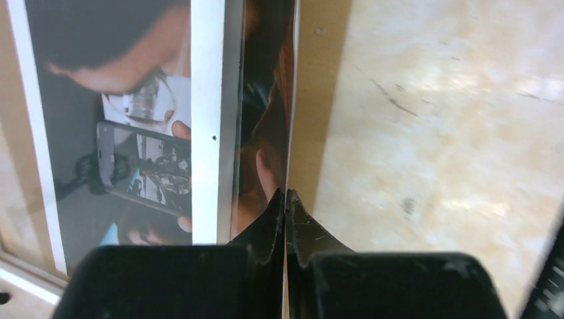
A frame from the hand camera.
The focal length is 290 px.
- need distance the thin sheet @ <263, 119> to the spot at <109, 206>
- 187 millimetres.
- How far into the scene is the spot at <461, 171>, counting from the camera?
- 164 millimetres.
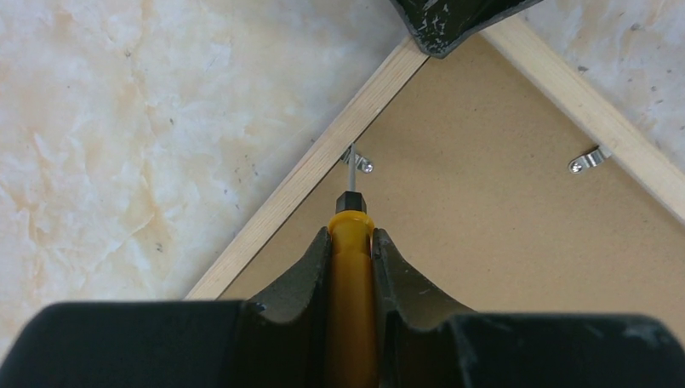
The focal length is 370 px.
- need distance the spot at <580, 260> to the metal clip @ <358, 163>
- 133 millimetres.
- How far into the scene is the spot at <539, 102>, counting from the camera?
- 182 millimetres.
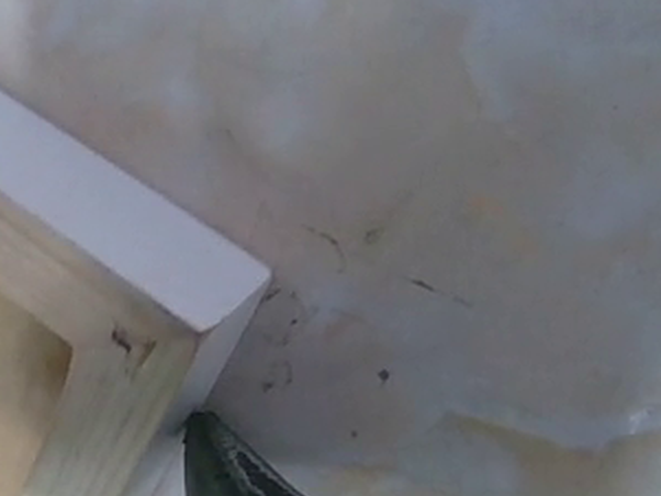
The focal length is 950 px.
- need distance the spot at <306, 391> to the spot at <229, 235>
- 25 millimetres.
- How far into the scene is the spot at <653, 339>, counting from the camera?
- 119 millimetres.
